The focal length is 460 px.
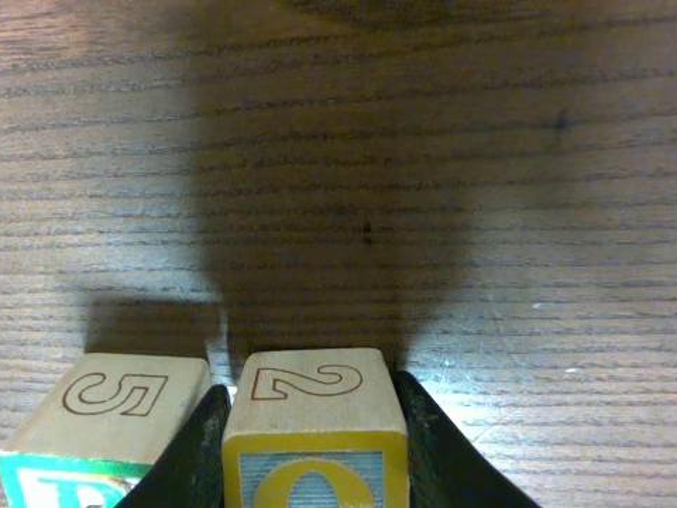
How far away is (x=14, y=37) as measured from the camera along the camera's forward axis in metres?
0.08

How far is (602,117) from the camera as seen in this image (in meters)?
0.08

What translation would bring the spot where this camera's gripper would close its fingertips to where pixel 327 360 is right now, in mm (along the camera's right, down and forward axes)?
(6, -12, 0)

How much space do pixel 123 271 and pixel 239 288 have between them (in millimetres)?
25

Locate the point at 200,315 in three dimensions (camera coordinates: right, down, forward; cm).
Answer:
(-3.0, 1.3, 9.8)

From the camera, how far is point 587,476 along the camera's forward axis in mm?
113

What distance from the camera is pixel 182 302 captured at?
0.10m

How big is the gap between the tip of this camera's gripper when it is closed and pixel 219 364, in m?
0.02

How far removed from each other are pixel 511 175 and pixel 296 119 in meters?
0.04

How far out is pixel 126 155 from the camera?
86 mm

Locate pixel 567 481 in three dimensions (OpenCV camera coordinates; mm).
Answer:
(54, 55, 114)

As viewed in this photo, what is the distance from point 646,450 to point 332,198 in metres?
0.09

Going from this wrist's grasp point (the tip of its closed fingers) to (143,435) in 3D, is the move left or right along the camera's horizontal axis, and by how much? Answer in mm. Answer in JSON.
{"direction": "left", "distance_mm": 26}

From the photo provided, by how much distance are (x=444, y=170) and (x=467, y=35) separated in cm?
2.3

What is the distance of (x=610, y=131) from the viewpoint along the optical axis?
8.4cm

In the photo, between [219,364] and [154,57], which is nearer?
[154,57]

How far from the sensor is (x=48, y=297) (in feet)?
0.32

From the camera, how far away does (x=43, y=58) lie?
79 mm

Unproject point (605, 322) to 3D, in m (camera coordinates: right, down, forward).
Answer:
(0.054, 0.014, 0.098)

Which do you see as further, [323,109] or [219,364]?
[219,364]

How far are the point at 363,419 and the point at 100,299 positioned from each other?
0.06 metres

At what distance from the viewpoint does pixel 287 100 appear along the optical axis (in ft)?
0.27

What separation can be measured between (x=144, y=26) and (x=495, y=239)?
0.249 ft
